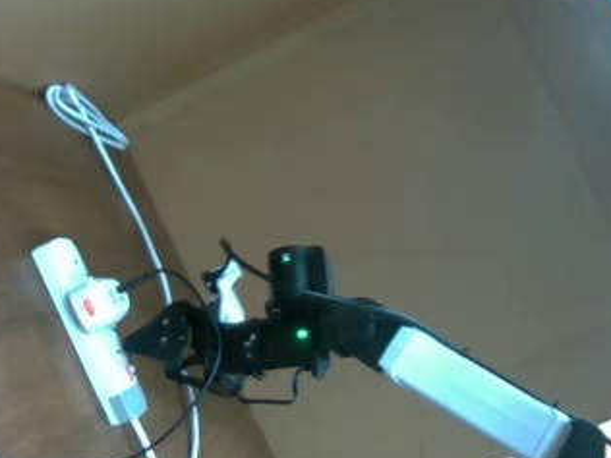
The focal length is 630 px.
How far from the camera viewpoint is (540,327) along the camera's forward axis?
3.211 ft

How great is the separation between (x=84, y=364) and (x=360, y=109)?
0.58m

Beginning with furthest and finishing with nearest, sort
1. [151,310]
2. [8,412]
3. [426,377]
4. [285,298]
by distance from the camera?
[151,310], [285,298], [426,377], [8,412]

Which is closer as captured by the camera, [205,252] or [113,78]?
[113,78]

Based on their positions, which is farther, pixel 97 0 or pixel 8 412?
pixel 97 0

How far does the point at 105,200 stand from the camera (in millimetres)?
881

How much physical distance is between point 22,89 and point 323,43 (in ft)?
1.47

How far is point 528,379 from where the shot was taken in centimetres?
98.5

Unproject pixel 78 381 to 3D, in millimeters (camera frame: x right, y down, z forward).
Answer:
(-225, 152, 612)

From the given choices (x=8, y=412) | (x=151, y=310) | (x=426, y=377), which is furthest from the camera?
(x=151, y=310)

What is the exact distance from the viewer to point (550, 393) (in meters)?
0.98

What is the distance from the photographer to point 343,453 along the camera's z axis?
1.03m

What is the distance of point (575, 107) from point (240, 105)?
1.700 ft

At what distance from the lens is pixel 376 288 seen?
3.317 feet

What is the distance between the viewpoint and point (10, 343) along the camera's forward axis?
1.796 feet

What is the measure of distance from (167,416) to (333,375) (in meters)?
0.35

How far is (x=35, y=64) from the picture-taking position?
0.75m

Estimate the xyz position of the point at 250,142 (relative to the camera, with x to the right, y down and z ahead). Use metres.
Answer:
(-0.089, -0.139, 1.030)

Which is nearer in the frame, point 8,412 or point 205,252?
point 8,412

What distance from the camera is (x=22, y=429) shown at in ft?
1.66

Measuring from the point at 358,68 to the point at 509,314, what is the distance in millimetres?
453

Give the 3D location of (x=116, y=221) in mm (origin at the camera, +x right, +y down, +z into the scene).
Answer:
(-264, -10, 882)

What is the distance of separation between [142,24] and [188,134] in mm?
282
